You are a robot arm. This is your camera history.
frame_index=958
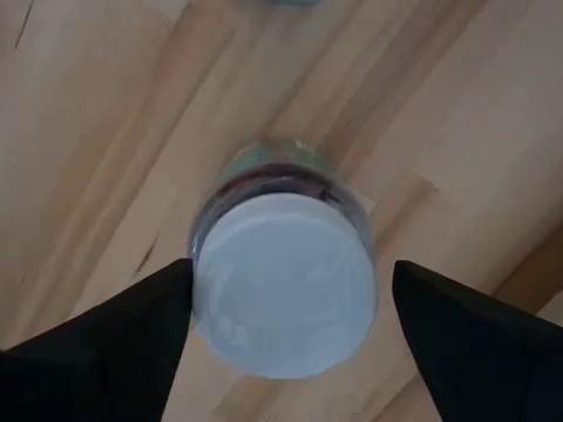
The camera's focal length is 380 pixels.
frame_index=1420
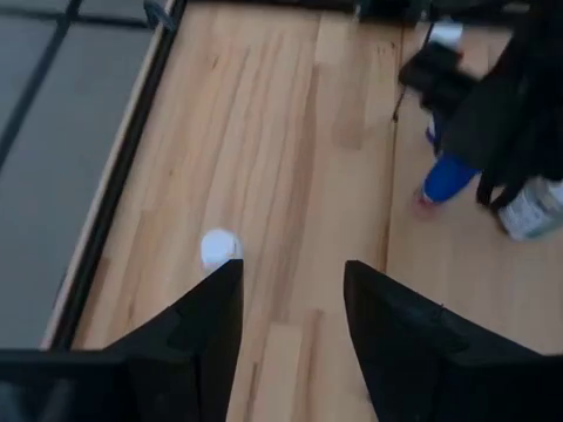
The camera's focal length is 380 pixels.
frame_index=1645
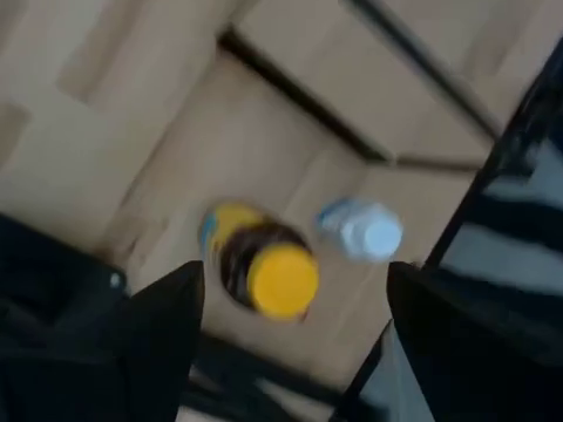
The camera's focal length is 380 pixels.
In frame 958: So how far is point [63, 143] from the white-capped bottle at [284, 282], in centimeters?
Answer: The Euclidean distance from point [63, 143] to the white-capped bottle at [284, 282] measures 16.3 cm.
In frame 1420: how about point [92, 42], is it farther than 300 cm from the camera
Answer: Nope.
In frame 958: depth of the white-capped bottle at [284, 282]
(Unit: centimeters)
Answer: Relative to the camera, the white-capped bottle at [284, 282] sits at a depth of 9.9 cm.
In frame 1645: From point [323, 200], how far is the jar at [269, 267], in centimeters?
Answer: The straight-line distance between point [323, 200] and the jar at [269, 267] is 17.2 cm.
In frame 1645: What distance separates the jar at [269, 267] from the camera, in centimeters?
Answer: The jar at [269, 267] is at a depth of 24.9 cm.
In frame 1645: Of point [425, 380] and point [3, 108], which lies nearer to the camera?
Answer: Comparing how far point [425, 380] and point [3, 108] are from the camera, the nearer is point [425, 380].
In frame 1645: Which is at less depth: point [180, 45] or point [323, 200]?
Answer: Of point [180, 45] and point [323, 200], the one in front from the camera's view is point [180, 45].
